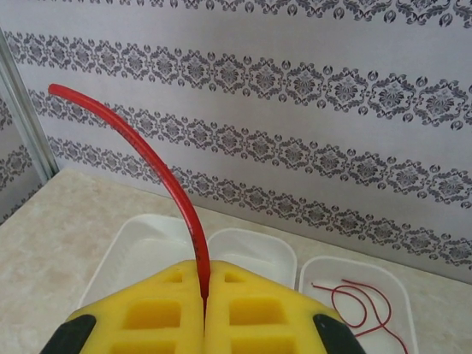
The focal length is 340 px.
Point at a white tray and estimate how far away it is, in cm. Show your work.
Pixel: (260, 253)
Edge pixels: (211, 236), (296, 267)
Apparent span = √((296 - 211)² + (267 - 236)²) = 90 px
Actual span ≈ 16.0 cm
Depth = focal length × actual span / apparent span = 340 × 16.0 / 90 = 60.4 cm
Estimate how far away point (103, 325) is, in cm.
6.0
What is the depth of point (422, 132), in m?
0.477
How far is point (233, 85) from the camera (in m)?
0.559
